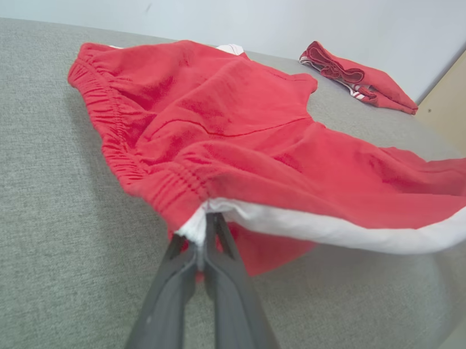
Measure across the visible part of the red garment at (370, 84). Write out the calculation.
Actual size: about 24.4 cm
Edge pixels: (302, 54), (417, 106)
Apparent size = sqrt((417 - 302)^2 + (106 - 54)^2) = 126 px
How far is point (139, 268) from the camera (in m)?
0.149
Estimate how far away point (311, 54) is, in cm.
51.7
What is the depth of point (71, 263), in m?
0.139
